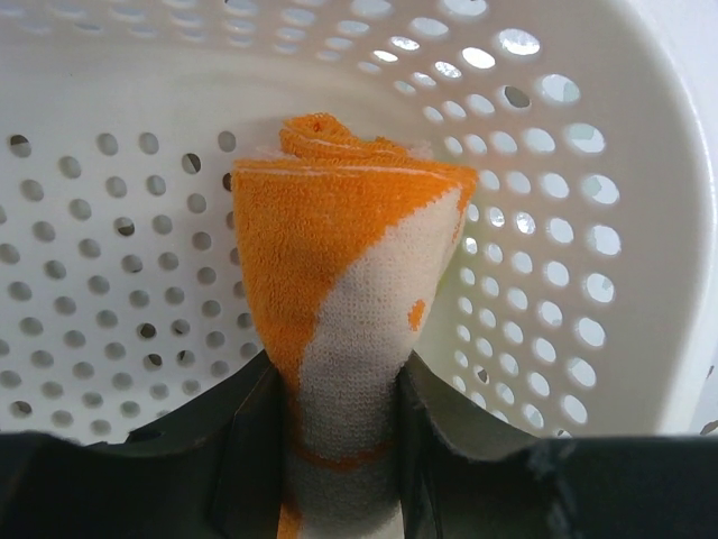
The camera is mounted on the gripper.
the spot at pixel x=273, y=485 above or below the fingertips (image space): below
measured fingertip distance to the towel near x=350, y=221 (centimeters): 6.5
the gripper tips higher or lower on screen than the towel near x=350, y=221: lower
